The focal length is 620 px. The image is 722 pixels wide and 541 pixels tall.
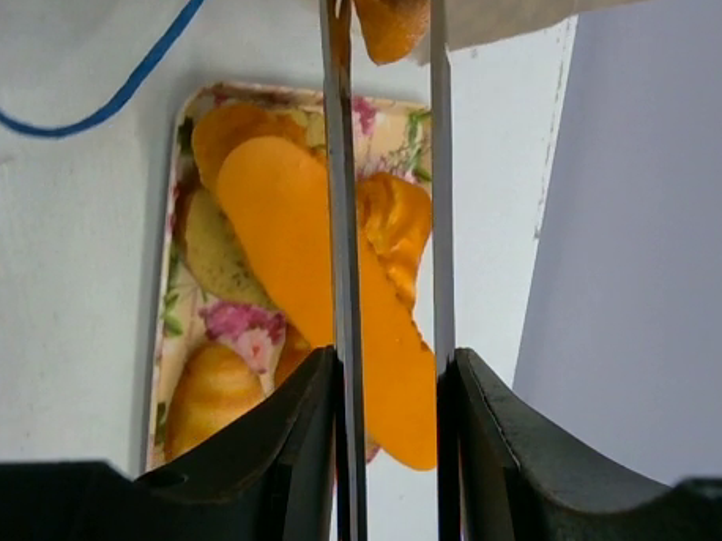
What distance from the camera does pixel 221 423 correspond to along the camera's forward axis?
0.348m

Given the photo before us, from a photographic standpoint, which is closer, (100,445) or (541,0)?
(541,0)

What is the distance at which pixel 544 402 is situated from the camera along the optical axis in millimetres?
725

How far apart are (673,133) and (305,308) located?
402 millimetres

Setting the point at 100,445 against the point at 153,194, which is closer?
the point at 153,194

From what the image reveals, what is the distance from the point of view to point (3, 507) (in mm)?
34

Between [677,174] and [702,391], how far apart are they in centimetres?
21.3

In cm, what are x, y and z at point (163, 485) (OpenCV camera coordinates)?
(-2.1, 2.3, 6.9)

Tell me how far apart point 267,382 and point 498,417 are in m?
0.331

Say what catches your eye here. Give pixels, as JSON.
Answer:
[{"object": "blue cord handle", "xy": [68, 130]}]

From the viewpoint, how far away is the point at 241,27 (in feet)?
1.029

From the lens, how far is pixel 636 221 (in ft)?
1.922

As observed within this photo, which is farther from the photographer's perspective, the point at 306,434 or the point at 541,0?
the point at 541,0

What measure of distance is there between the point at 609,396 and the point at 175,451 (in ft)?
1.582

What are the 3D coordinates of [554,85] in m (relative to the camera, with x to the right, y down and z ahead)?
(0.180, -0.172, 0.560)

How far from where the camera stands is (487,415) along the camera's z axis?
94 millimetres

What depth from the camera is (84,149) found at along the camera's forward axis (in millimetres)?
281

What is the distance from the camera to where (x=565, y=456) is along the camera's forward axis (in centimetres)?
7.8
